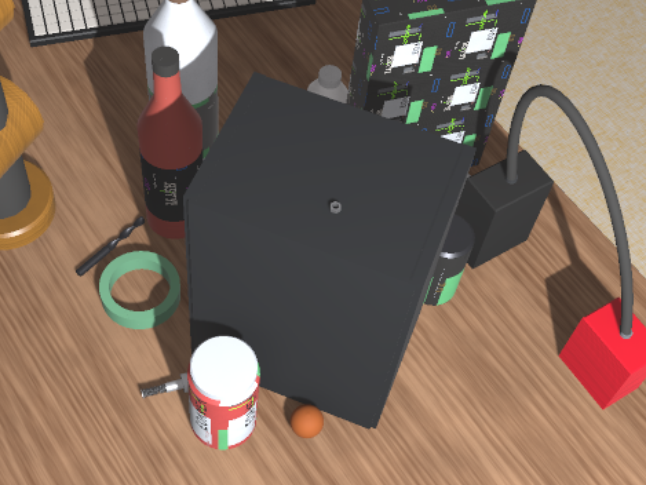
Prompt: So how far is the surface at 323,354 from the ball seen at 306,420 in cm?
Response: 10.8 centimetres.

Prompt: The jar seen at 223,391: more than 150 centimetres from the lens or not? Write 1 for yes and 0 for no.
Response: 0

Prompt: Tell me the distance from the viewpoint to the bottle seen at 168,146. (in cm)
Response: 117.5 centimetres.

